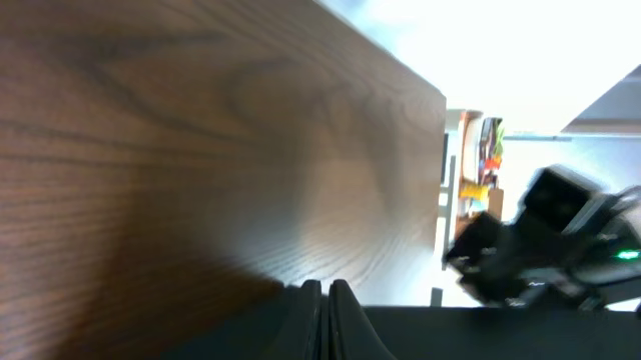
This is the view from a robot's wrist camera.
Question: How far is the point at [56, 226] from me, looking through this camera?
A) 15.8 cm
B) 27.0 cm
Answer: A

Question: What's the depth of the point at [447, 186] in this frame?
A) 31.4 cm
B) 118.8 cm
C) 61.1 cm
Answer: B

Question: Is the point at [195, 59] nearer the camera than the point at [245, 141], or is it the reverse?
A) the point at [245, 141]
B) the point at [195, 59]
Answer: B

